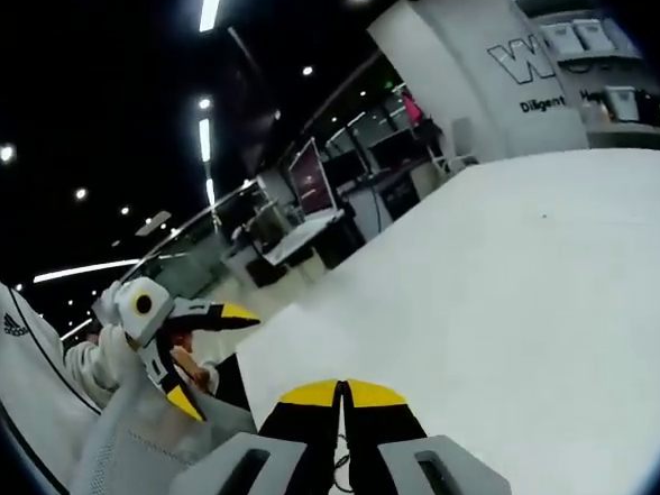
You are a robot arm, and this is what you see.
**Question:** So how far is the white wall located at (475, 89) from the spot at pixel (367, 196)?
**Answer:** 1.57 m

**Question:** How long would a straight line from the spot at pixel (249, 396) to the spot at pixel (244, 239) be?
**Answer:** 3.90 m

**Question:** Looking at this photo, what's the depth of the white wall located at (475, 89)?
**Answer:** 1.55 m

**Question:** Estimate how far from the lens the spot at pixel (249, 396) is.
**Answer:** 0.33 m

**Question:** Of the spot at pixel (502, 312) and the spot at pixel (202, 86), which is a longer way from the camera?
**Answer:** the spot at pixel (202, 86)

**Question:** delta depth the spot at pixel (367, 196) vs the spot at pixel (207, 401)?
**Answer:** 1.96 m

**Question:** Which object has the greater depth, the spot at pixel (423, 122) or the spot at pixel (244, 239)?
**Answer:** the spot at pixel (244, 239)

